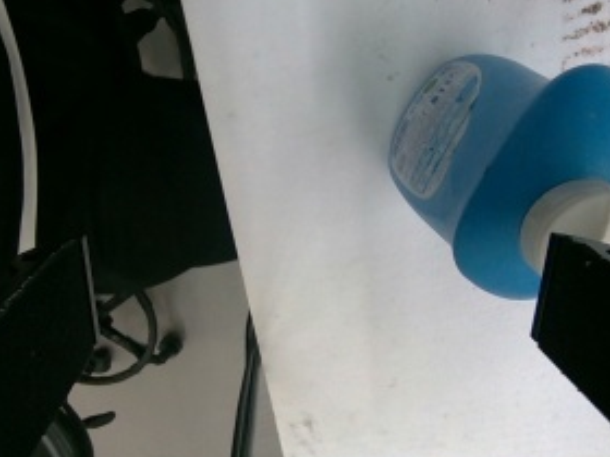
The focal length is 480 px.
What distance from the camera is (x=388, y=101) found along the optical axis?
0.308 metres

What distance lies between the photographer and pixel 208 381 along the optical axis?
1160mm

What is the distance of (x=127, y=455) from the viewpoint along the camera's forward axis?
4.111 feet

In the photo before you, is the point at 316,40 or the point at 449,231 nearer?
the point at 449,231

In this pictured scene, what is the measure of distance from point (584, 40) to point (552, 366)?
234mm

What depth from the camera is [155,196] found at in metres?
0.434

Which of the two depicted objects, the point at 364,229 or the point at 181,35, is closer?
the point at 364,229

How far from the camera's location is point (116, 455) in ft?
4.113

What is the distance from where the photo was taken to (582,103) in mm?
150

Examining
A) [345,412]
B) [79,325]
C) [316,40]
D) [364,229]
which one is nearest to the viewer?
[79,325]

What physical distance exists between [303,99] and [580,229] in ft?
0.692

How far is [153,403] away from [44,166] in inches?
38.32

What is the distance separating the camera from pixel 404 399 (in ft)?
1.274

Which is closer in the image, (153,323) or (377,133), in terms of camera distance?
(377,133)

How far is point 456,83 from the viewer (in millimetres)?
243

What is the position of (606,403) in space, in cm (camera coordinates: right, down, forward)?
(5.0, 2.9, 8.3)

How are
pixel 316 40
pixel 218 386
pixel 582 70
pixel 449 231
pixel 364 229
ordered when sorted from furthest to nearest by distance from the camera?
pixel 218 386 → pixel 364 229 → pixel 316 40 → pixel 449 231 → pixel 582 70

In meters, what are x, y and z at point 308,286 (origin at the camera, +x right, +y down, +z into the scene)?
(0.002, 0.043, 0.353)

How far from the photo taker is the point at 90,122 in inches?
15.25

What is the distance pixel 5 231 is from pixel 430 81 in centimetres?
33.5

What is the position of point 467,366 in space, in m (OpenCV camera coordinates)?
(0.124, 0.107, 0.378)

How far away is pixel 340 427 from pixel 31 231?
12.00 inches

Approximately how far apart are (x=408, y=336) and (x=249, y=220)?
15.0 cm
